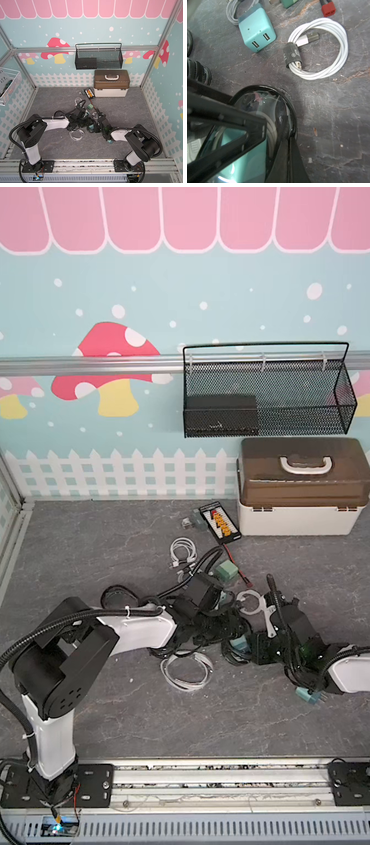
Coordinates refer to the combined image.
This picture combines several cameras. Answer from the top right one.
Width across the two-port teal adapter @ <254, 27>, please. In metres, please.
0.041 m

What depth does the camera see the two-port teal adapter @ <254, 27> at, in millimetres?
130 mm

